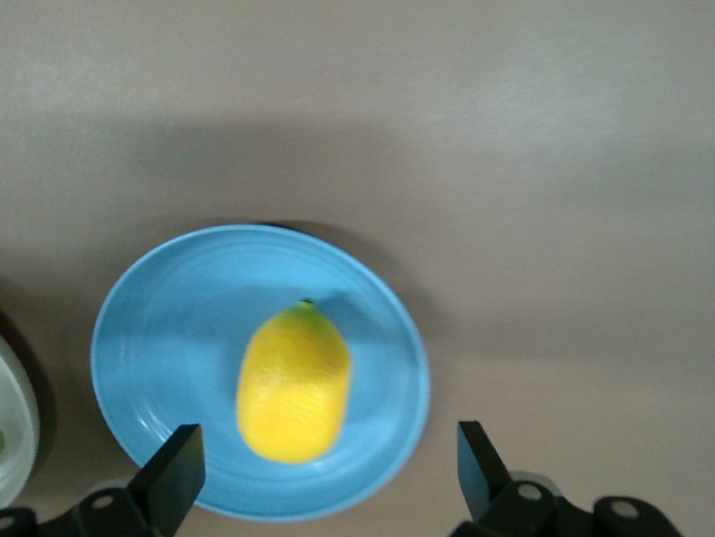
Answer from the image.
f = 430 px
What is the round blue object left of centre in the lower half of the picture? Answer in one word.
Plate

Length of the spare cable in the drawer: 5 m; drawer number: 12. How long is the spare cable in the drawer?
The spare cable in the drawer is 5 m long.

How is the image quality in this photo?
The image is somewhat soft and grainy, with dim, uneven lighting.

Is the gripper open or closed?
It is open.

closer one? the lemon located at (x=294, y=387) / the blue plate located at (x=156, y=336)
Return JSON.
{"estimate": "lemon"}

